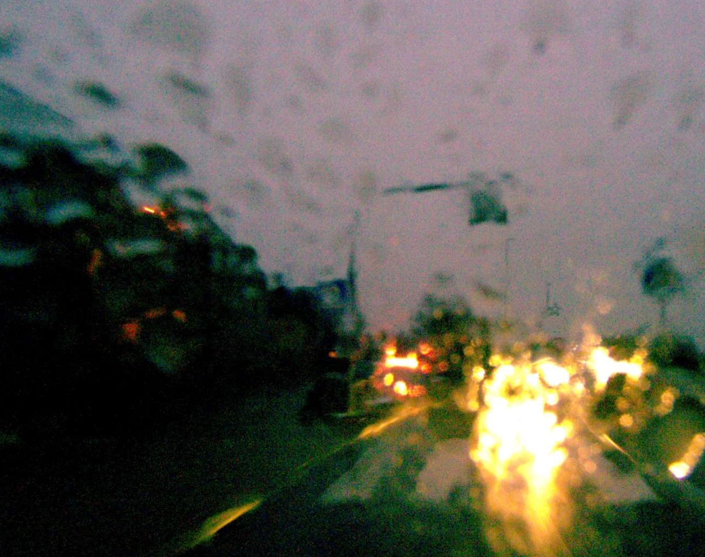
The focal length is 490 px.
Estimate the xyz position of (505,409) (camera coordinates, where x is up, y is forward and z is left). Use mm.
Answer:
(-5167, 18263, -6097)

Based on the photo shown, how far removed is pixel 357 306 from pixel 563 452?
243 inches

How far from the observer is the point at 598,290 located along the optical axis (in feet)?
31.2

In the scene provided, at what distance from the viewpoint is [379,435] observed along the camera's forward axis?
1086 centimetres

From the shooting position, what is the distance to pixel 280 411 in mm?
15217

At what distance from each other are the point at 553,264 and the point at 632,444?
3.97 meters

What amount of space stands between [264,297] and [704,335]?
98.9 feet

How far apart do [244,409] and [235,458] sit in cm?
769

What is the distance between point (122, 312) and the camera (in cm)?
2414

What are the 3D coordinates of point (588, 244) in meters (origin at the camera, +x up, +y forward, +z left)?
(0.70, 9.56, -4.80)

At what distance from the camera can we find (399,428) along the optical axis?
11331 millimetres

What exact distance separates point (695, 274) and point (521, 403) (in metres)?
10.4

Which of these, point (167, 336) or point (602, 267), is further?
point (167, 336)

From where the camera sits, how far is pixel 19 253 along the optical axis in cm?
2177

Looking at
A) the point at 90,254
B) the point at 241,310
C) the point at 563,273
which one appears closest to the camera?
the point at 563,273

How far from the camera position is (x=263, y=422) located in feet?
40.6

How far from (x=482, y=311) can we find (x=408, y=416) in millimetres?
34325

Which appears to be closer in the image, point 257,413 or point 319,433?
point 319,433

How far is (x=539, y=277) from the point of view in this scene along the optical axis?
136 feet

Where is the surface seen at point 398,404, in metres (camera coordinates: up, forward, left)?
(-4.34, 16.32, -1.61)

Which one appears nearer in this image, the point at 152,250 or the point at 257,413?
the point at 257,413

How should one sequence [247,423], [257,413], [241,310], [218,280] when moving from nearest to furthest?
[247,423]
[257,413]
[218,280]
[241,310]

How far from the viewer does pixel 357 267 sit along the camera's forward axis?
1214cm
